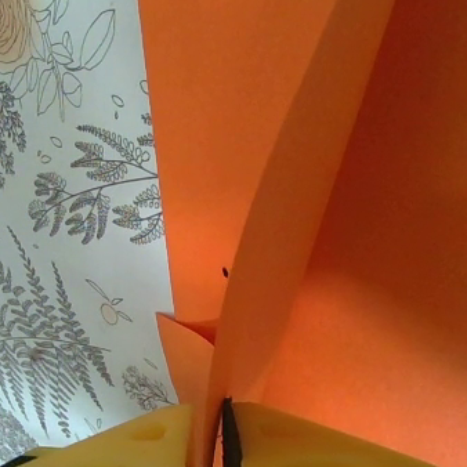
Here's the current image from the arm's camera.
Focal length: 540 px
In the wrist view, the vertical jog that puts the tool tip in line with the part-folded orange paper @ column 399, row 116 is 0.049 metres up.
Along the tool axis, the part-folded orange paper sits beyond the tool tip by 0.019 metres.
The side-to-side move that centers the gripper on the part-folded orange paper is 0.031 metres to the right.
